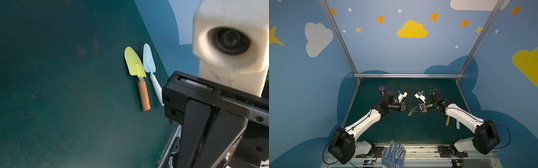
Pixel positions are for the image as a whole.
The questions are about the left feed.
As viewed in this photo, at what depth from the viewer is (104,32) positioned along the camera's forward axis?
17.44 inches

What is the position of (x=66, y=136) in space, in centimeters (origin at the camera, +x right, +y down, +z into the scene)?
(-11.1, 8.4, 29.0)

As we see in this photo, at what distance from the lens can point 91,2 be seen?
1.463 feet

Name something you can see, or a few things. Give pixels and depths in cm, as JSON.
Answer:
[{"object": "yellow trowel", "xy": [134, 63], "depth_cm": 47.9}, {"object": "pale blue trowel", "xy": [149, 59], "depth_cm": 53.1}]

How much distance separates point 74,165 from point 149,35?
480 mm

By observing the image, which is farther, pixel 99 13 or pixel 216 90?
pixel 99 13

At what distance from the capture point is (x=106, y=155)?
32.6 cm

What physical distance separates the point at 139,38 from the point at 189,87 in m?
0.453

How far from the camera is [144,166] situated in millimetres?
389

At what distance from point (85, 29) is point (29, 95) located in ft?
0.605

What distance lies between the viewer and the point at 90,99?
1.135 feet

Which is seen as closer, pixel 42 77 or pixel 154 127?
pixel 42 77

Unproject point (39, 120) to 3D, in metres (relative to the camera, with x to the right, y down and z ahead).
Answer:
(-0.139, 0.054, 0.273)

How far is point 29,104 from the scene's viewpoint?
0.272 m

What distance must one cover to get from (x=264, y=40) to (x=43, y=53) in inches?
12.90

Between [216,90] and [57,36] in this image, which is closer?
[216,90]

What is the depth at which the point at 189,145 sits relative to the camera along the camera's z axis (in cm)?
10.7

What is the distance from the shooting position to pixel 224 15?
0.195 feet
